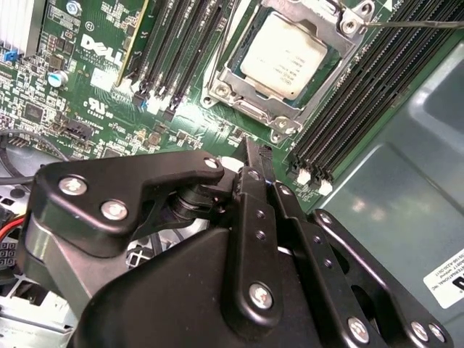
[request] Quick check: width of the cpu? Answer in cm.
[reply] ~4.2 cm
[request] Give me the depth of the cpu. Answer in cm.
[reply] ~17.3 cm
